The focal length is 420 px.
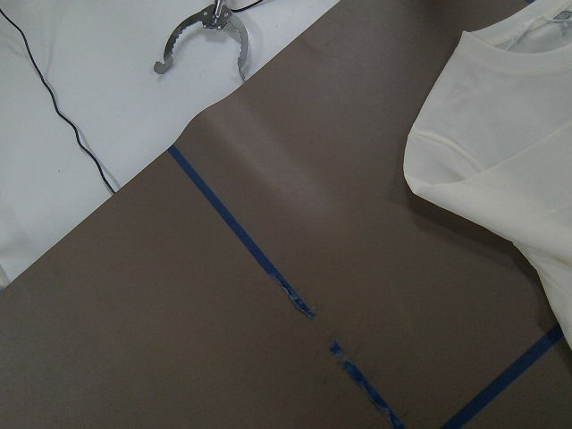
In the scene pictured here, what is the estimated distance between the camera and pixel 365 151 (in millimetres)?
431

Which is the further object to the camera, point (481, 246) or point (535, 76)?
point (535, 76)

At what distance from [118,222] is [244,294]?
173 mm

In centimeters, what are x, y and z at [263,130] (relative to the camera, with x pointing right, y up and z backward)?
(-2.6, 9.6, -46.2)

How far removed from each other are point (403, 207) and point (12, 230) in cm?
57.2

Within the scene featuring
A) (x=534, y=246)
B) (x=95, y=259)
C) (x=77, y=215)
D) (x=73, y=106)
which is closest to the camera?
(x=534, y=246)

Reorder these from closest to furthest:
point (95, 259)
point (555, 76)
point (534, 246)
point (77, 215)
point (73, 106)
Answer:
1. point (534, 246)
2. point (555, 76)
3. point (95, 259)
4. point (77, 215)
5. point (73, 106)

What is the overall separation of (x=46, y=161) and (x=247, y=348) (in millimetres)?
468

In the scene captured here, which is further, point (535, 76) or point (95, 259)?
point (95, 259)

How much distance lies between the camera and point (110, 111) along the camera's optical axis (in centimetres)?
64.9

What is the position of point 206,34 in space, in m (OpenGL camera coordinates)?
(-0.124, 0.285, -0.650)

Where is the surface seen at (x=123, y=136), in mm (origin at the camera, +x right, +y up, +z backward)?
(-246, 122, -629)

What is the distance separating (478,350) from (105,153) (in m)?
0.558

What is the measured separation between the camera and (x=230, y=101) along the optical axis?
0.482 metres

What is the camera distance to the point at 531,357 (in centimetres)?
34.8

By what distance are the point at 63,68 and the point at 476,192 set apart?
67.1cm

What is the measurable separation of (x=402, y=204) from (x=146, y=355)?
0.299 meters

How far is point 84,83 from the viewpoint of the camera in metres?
0.677

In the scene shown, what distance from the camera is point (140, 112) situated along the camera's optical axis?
63.6 cm

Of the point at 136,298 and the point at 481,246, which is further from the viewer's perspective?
the point at 136,298

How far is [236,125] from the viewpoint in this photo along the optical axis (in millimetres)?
471

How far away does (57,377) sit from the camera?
436mm

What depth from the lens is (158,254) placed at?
1.474 feet
